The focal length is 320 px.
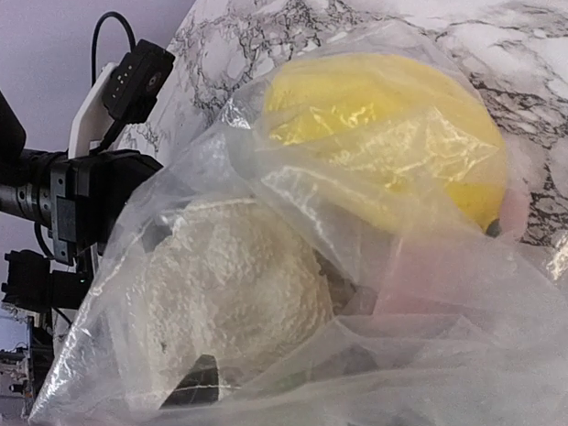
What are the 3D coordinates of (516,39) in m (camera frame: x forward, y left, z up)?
(0.099, -0.104, 0.076)

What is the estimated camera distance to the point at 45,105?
1.384 feet

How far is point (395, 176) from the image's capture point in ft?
0.365

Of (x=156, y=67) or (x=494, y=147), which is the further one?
(x=156, y=67)

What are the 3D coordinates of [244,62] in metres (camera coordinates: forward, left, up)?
(0.244, 0.033, 0.126)

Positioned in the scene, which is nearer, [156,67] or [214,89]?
[156,67]

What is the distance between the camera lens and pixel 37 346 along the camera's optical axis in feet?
8.058

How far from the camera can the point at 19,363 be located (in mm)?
2152

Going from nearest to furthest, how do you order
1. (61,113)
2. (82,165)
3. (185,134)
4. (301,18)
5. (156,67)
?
(82,165)
(156,67)
(301,18)
(185,134)
(61,113)

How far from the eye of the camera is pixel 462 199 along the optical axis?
10.3cm

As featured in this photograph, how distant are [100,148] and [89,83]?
0.379 meters

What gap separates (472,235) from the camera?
0.103m

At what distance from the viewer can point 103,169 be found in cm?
16.6

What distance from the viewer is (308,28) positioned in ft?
0.643

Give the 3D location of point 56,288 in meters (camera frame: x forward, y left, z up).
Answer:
(0.390, 0.350, -0.117)

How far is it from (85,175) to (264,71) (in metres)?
0.145

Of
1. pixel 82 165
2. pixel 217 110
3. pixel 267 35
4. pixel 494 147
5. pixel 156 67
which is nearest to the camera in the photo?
pixel 494 147

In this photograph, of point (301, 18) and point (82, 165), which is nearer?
point (82, 165)

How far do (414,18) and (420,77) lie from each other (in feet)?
0.182

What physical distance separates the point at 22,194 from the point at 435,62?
274mm

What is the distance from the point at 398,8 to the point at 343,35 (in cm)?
3.9

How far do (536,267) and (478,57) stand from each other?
9.3 cm

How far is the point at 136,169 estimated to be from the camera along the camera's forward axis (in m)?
0.178
